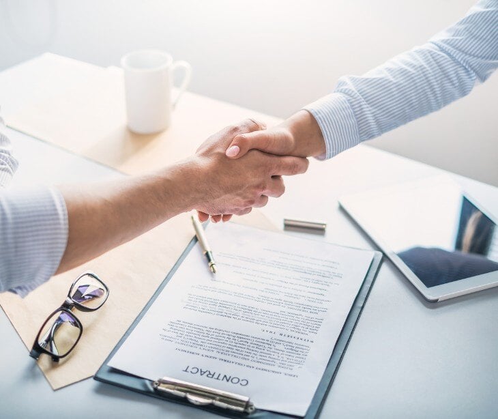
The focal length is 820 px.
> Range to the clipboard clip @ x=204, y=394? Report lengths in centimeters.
85.4
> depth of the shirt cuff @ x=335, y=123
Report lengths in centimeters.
116.6
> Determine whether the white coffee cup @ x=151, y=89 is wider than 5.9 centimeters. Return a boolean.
true
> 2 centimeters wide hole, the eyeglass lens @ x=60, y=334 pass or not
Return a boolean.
false
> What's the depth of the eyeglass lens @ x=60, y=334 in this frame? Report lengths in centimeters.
92.1
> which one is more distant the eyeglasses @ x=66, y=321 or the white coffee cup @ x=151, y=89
white coffee cup
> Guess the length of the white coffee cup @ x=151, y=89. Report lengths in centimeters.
13.2
